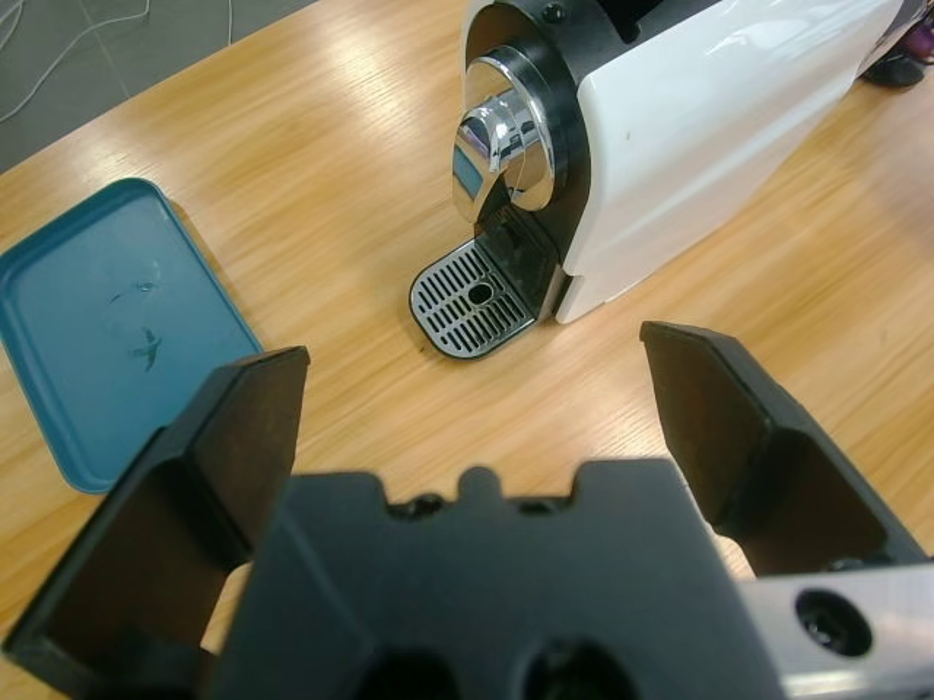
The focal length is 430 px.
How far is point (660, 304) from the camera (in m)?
0.356
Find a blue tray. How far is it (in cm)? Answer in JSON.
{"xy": [101, 336], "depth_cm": 34.7}
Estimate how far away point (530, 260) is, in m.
0.274
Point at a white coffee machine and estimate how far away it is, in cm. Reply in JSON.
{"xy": [701, 133], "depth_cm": 18.1}
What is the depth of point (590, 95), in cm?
15.3
